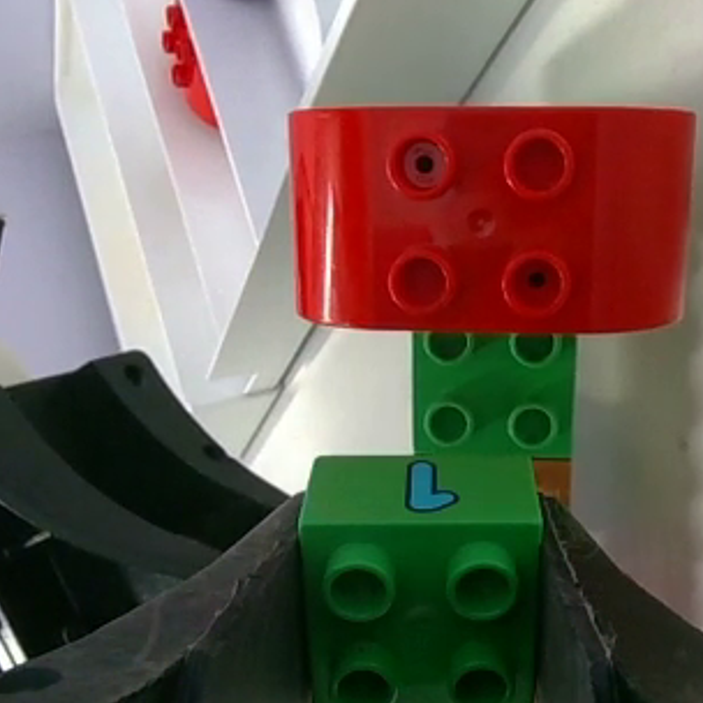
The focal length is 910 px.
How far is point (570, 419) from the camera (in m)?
0.168
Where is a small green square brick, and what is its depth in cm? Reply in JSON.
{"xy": [422, 607], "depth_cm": 12.8}
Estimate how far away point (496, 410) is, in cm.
17.0
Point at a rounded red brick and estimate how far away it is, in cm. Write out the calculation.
Position in the image: (489, 218)
Opposite edges: (294, 220), (687, 220)
Size in pixels = 687 − 294 = 393 px
Real size ≈ 6.0 cm
Depth = focal length × real size ÷ size in pixels = 910 × 6.0 ÷ 393 = 13.9 cm
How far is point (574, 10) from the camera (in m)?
0.191
